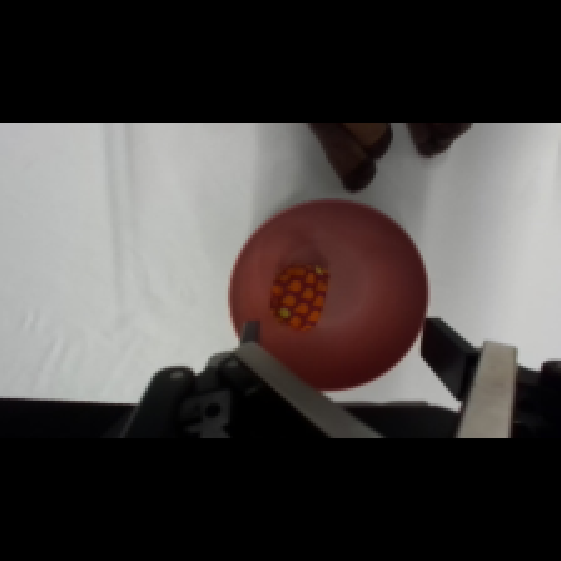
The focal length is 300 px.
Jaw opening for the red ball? 5.2cm
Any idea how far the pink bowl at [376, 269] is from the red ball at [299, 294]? ~8.2cm
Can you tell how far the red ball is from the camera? The red ball sits about 29.8cm away.
